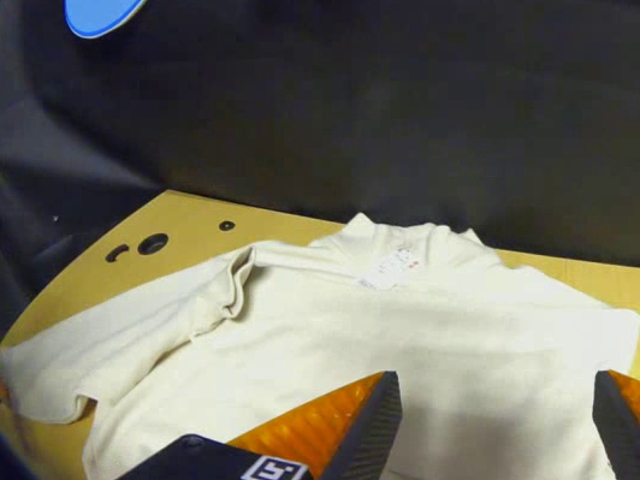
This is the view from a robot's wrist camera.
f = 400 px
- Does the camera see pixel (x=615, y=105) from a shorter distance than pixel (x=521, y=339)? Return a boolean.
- True
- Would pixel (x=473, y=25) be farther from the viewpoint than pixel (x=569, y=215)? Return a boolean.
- False
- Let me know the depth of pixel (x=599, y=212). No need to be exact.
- 288 mm.
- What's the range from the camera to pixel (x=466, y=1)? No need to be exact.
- 198 mm.
